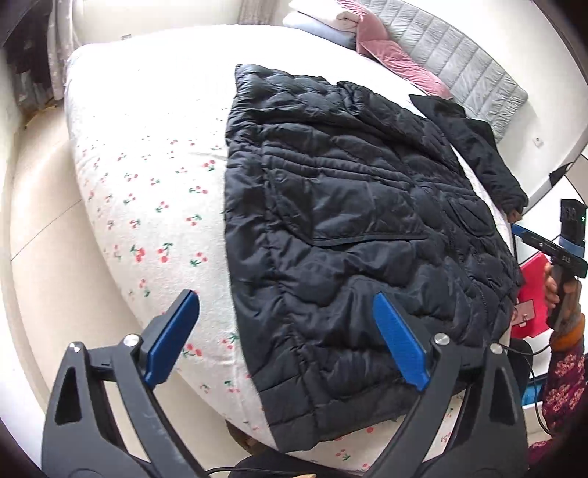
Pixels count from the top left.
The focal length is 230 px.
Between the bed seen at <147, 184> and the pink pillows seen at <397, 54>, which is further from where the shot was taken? the pink pillows
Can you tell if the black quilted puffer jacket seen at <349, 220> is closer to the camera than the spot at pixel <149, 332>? no
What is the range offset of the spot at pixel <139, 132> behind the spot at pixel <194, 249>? 6.9 centimetres
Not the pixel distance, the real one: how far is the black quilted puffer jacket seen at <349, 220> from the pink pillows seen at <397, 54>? 177.2 centimetres
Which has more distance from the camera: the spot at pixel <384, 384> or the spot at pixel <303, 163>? the spot at pixel <303, 163>
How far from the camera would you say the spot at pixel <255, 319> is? 15.6 centimetres
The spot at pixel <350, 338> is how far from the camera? 15.1 centimetres
